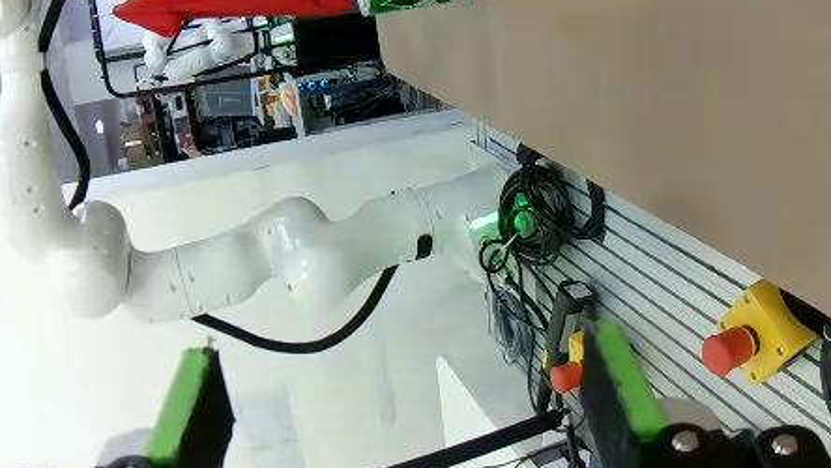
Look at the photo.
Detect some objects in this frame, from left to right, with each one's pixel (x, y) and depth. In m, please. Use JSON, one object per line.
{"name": "red emergency stop button", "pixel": [566, 377], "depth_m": 0.816}
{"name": "red emergency stop button", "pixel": [723, 352], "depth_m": 0.515}

